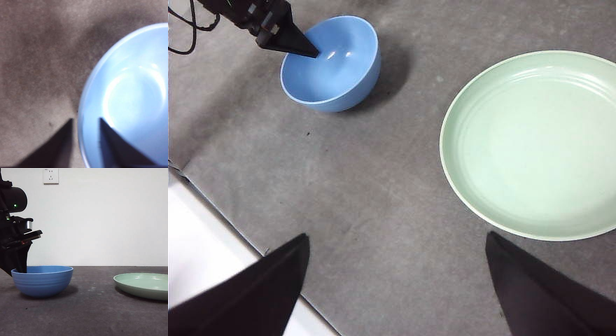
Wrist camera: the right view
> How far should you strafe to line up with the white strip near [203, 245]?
Left 25.4 centimetres.
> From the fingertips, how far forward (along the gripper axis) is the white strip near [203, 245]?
24.5 centimetres.
